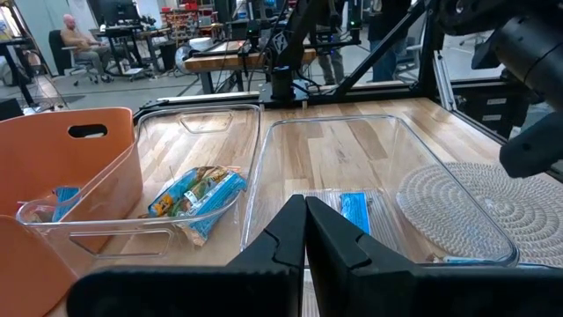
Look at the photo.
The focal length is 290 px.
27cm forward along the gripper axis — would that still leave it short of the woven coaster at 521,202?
no
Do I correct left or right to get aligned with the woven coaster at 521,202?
right
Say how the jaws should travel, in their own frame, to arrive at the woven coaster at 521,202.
27.7cm to the right / 10.7cm down / 20.9cm forward
